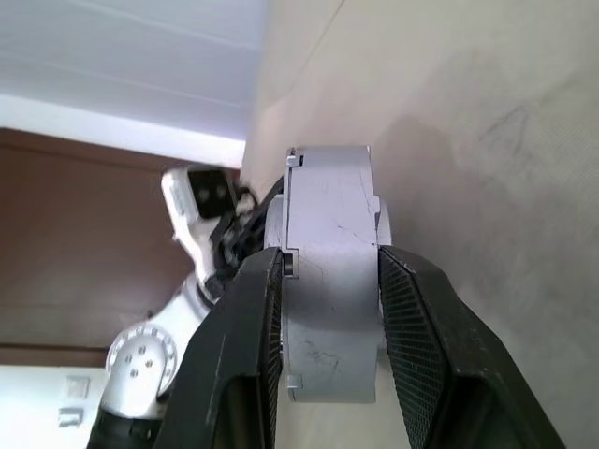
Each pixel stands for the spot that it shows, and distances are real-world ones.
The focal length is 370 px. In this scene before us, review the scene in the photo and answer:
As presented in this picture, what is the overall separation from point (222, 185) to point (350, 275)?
0.691 ft

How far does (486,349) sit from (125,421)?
302mm

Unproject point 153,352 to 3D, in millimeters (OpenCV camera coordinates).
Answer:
(-113, 101, 290)

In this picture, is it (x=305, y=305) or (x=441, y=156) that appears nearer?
(x=305, y=305)

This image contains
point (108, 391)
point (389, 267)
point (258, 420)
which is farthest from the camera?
point (108, 391)

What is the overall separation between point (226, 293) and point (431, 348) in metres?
0.040

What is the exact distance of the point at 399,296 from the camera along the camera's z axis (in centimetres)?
8.0

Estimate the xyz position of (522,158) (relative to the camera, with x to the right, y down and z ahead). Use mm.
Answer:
(67, -20, 109)

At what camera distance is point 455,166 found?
136mm

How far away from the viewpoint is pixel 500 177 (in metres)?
0.115

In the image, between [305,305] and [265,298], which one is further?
[305,305]

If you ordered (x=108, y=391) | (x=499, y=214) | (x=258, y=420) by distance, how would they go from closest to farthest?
(x=258, y=420), (x=499, y=214), (x=108, y=391)

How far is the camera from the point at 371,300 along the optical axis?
0.095m

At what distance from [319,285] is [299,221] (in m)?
0.018

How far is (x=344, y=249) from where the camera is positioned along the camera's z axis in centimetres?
9.3

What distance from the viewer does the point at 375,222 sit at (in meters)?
0.095

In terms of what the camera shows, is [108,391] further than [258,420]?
Yes

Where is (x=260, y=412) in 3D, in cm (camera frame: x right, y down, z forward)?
(-0.6, 3.1, 6.1)

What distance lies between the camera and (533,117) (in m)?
0.108

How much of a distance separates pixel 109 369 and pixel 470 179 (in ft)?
0.972

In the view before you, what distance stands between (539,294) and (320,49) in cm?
30.0

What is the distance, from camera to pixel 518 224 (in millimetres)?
106

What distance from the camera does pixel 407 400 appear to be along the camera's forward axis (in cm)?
7.5
